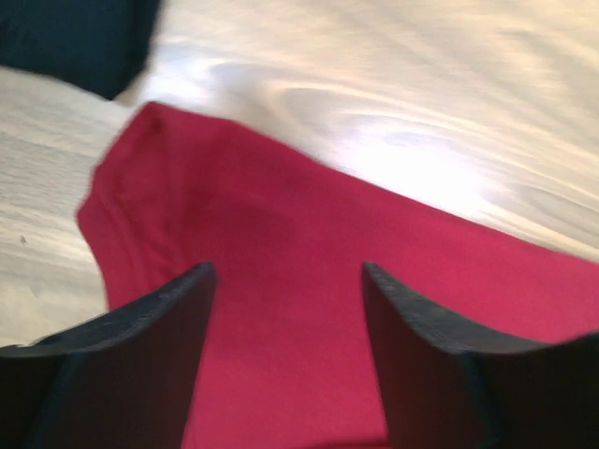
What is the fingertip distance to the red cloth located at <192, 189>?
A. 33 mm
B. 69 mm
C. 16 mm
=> B
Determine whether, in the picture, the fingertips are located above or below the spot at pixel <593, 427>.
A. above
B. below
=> A
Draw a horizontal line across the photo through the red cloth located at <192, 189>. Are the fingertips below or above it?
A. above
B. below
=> B
